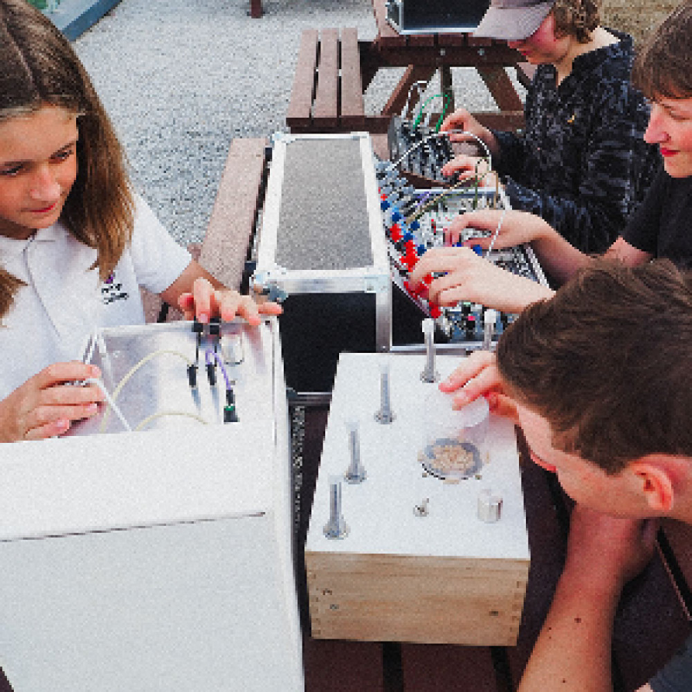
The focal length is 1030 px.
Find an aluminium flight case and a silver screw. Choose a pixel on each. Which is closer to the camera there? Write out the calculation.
Aluminium flight case: pixel (325, 255), depth ≈ 146.3 cm
Silver screw: pixel (355, 453), depth ≈ 119.3 cm
Comparison: 119.3 < 146.3
Closer to the camera: silver screw
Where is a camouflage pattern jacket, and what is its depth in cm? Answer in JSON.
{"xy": [583, 148], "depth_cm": 200.4}
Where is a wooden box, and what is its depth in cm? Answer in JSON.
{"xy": [409, 544], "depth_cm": 112.3}
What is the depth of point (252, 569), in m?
0.941
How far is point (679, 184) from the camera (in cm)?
170.5
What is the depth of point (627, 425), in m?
1.030
